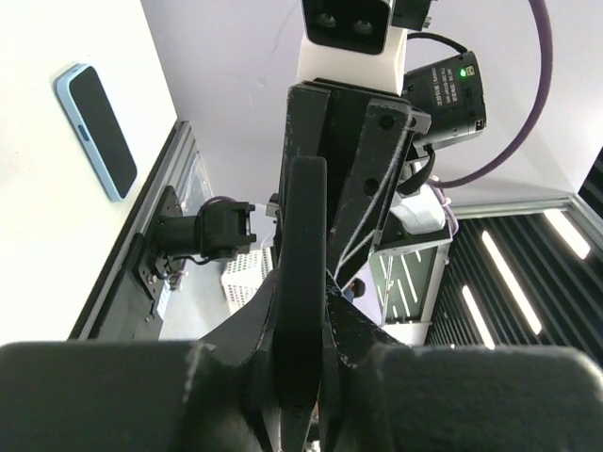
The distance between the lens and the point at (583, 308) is 252.2 centimetres.
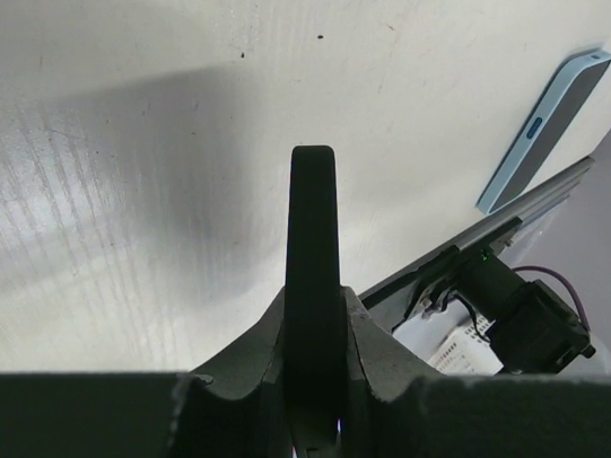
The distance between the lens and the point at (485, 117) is 28.9 centimetres.
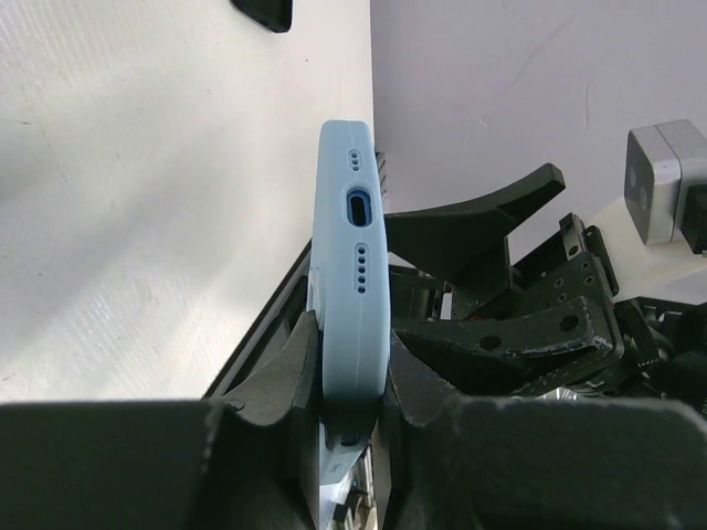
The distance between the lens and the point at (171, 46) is 25.3 centimetres.
